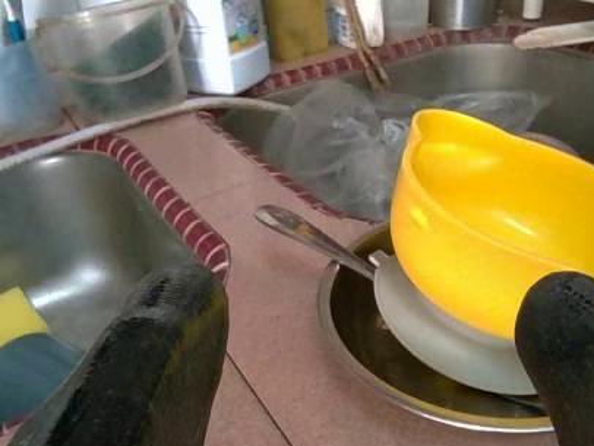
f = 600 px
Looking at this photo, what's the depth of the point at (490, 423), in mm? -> 197 millimetres
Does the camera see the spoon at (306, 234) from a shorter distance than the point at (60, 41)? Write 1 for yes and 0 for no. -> 1
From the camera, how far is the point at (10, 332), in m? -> 0.515 metres
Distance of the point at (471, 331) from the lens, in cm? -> 22.2 centimetres
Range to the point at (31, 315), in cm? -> 53.2 centimetres
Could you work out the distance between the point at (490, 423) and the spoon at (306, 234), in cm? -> 12.9 centimetres
